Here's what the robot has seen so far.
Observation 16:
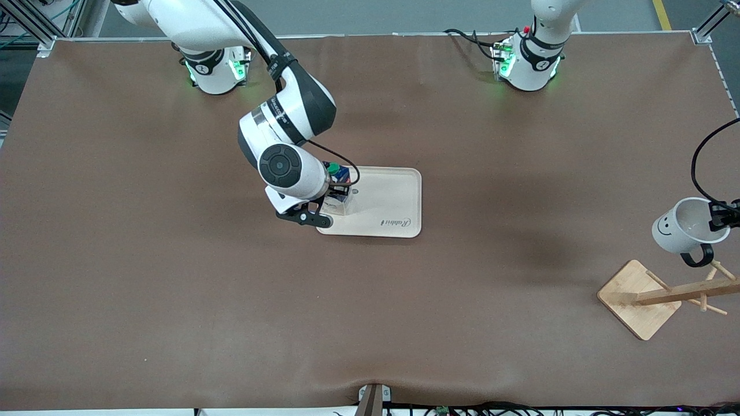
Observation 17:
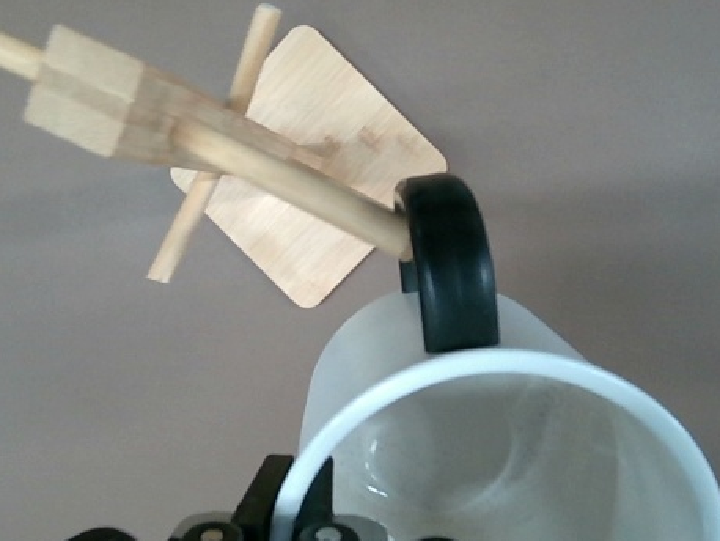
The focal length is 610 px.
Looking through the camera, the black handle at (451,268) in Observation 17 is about 12.8 cm away.
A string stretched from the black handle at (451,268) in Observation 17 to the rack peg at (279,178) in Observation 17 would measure 6.1 cm.
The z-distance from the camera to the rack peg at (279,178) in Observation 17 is 16.6 cm.
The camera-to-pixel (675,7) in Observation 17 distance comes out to 45.1 cm.
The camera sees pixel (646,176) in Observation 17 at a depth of 46.5 cm.
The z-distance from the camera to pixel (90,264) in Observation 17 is 50.7 cm.
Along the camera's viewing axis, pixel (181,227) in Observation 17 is 26.2 cm out.
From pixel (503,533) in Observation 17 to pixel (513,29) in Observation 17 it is 38.0 cm.
